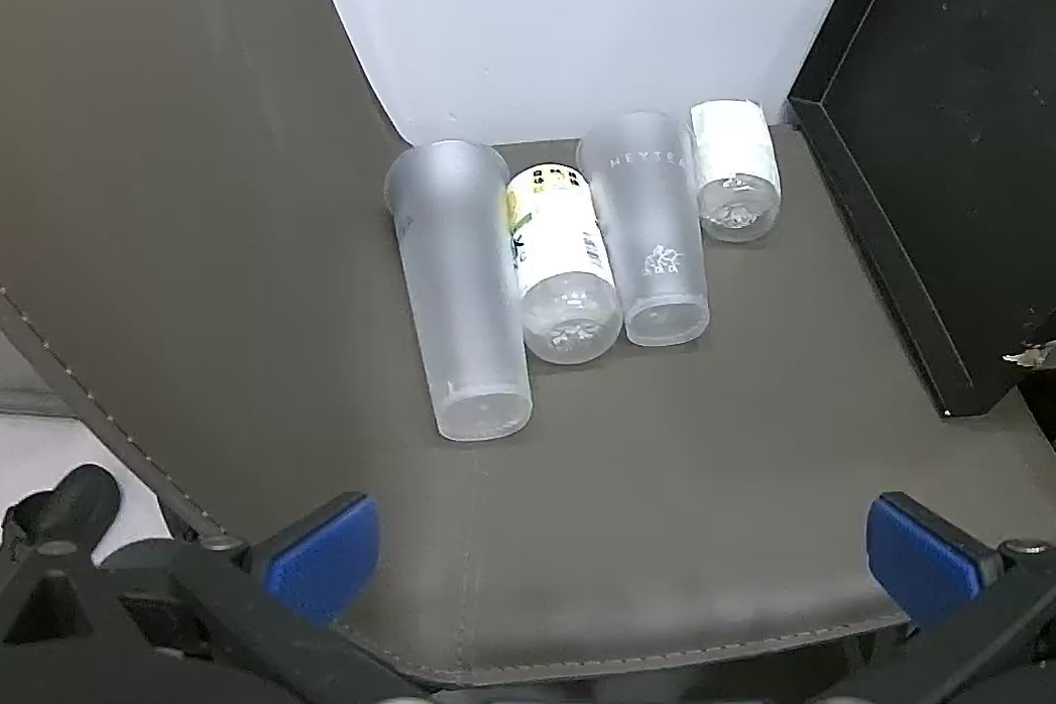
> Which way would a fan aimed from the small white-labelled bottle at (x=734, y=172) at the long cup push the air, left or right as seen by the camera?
Left.
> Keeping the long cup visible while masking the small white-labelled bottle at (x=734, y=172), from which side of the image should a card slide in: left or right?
Right.
